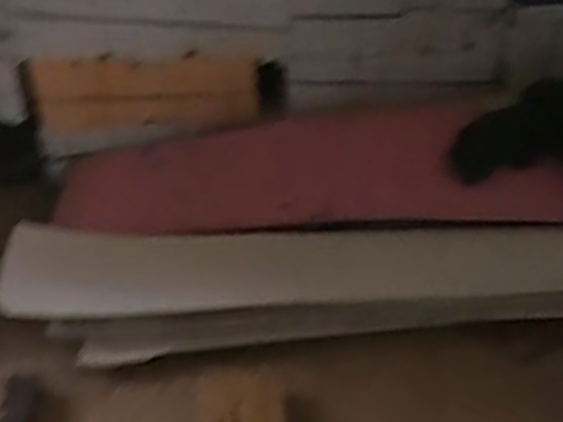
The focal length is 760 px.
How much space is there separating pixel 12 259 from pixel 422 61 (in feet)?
2.934

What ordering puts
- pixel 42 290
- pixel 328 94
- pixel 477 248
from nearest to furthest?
pixel 42 290 → pixel 477 248 → pixel 328 94

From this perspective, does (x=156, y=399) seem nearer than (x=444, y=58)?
Yes

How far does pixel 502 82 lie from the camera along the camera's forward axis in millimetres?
1675

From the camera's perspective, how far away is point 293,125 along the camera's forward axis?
1620mm

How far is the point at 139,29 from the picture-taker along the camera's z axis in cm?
148.8

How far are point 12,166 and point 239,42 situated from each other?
1.750 feet

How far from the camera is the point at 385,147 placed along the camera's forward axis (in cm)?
163.4

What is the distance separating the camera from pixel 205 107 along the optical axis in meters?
1.580

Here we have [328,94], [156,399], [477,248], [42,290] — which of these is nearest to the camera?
[156,399]

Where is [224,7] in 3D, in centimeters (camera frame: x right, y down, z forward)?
(-11.0, -39.4, 147.7)

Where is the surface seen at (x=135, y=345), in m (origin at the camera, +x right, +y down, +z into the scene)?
(-0.235, 0.215, 1.232)

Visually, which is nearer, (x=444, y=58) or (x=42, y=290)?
(x=42, y=290)

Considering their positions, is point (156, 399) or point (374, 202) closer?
point (156, 399)

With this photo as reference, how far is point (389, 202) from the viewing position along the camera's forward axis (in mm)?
1668

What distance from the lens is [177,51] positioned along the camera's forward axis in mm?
1521

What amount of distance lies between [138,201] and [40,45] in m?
0.366

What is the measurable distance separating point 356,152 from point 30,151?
67.9cm

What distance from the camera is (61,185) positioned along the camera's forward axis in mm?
1605

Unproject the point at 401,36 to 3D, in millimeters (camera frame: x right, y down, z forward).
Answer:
(244, -356, 1545)

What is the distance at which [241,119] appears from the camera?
1.606 meters

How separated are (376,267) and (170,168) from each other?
19.03 inches

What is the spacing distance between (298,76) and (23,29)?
545 millimetres
